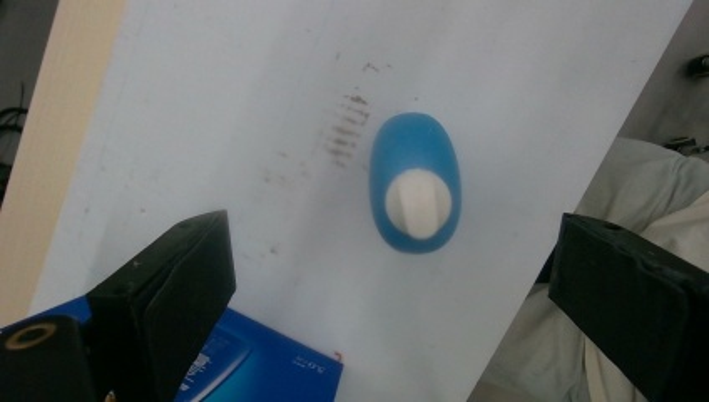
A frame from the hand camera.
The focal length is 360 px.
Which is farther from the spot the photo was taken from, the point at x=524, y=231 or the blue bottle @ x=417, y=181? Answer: The point at x=524, y=231 is more distant.
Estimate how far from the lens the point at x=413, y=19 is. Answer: Approximately 34.6cm.
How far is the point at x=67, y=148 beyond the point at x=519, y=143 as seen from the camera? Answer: My estimate is 6.1cm.
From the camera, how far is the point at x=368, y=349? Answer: About 39.4cm from the camera.
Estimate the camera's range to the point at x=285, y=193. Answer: It's roughly 38.2cm from the lens.
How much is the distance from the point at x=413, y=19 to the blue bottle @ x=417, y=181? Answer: Around 23.6cm.
